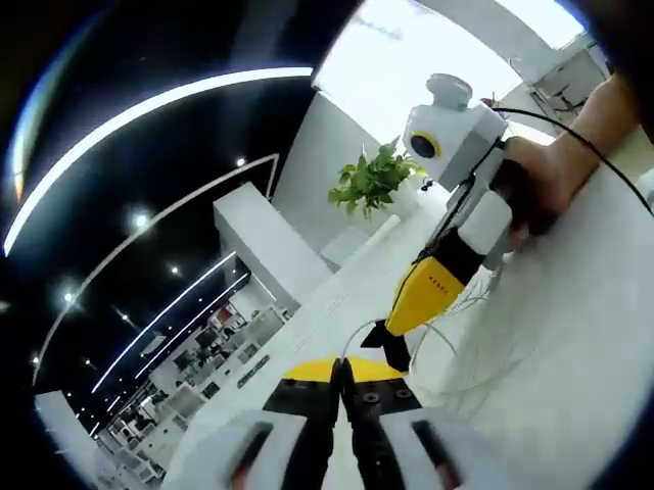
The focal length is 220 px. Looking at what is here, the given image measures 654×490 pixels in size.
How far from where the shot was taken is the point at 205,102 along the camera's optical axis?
4.792 ft

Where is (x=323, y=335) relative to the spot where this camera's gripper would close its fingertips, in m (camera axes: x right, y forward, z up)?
(-0.027, 0.290, -0.102)

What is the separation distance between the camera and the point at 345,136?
2.378m

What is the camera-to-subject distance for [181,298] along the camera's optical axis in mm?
4026

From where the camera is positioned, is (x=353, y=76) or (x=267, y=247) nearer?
(x=353, y=76)

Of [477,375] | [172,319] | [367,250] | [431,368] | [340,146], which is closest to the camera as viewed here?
[477,375]

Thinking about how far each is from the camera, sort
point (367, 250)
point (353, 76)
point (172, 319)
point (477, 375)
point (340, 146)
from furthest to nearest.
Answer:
point (172, 319), point (340, 146), point (353, 76), point (367, 250), point (477, 375)

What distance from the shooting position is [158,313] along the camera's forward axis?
3.523 m

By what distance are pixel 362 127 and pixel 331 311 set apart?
2.352 m

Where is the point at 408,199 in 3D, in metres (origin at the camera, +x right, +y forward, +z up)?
(0.287, 0.829, 0.244)

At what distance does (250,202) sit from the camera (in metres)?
2.926

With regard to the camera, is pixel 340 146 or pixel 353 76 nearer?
pixel 353 76

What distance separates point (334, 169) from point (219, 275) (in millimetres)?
4065

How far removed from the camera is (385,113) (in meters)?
1.943

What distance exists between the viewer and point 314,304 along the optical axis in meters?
0.875

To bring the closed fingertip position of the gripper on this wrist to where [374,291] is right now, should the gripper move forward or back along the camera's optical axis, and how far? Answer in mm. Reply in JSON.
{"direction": "forward", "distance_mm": 284}

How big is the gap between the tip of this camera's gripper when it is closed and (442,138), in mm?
160

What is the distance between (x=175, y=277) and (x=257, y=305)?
7.291 ft

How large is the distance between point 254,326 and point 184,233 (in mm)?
2242

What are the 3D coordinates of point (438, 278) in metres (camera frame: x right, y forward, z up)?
(0.054, 0.108, -0.010)

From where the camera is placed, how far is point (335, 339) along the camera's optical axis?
13.48 inches

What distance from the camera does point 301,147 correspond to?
292.0 cm

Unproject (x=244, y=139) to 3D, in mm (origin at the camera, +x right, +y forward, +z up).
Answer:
(-1262, 2398, 1622)

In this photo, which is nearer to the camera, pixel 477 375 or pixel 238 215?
pixel 477 375

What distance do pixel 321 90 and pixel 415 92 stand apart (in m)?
1.230

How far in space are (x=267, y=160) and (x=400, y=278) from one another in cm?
343.1

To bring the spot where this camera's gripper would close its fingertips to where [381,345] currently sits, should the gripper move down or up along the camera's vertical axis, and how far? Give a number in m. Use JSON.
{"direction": "down", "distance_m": 0.043}
